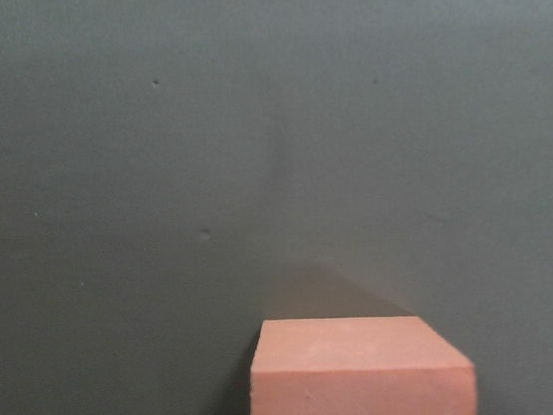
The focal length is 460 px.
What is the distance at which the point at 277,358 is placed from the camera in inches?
5.41

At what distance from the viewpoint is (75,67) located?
19.0 cm

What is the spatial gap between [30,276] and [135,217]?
1.93 inches

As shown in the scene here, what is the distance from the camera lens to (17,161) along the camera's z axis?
191mm

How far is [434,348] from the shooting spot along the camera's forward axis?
5.56 inches

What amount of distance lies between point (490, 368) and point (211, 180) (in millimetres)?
134

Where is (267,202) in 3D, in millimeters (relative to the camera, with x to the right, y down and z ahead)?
(-4, -2, 186)

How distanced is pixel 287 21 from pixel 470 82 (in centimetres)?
7.7

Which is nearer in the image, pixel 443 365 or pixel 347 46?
pixel 443 365

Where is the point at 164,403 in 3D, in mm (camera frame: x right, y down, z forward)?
(-45, 78, 186)

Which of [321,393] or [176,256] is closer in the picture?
[321,393]

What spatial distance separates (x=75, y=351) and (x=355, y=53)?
165 millimetres

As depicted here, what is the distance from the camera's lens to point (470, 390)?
0.409 ft

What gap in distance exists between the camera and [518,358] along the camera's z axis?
180mm

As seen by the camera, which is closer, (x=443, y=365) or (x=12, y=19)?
(x=443, y=365)

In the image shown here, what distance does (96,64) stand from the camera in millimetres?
190

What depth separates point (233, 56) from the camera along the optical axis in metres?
0.19

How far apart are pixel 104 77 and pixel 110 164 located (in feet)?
0.12

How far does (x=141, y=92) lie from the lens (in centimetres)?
18.8

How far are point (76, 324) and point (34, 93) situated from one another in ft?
0.31

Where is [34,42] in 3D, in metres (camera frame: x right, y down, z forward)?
(-0.099, -0.068, 0.191)
